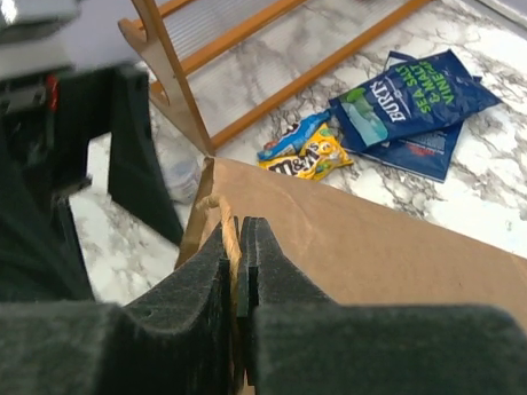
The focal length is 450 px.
the blue packet at (427, 94) span (cm) = 18.0
